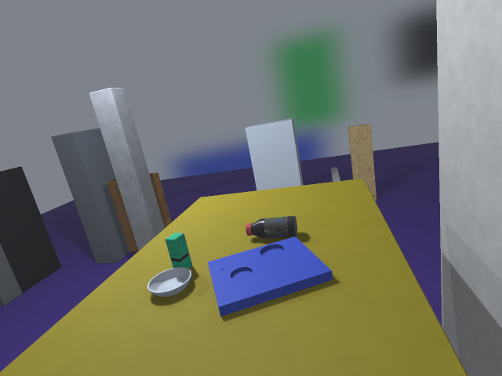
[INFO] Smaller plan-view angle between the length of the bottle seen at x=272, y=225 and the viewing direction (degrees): 73
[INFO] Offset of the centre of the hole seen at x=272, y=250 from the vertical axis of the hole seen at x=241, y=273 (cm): 9.4
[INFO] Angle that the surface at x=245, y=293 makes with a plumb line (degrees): 89
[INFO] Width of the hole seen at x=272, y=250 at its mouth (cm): 5.2
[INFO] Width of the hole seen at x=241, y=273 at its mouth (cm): 4.3
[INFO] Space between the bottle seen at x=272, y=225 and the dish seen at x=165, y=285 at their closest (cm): 17.2
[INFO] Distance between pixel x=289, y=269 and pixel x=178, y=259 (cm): 24.0
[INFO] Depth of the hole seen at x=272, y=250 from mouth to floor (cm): 0.8
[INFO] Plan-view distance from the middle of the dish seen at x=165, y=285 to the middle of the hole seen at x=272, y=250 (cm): 21.4
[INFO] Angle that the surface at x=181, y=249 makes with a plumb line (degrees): 1
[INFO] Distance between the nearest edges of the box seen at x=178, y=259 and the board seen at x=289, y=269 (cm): 5.1
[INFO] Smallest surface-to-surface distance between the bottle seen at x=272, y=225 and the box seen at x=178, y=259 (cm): 14.6
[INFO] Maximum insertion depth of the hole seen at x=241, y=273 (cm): 0.7
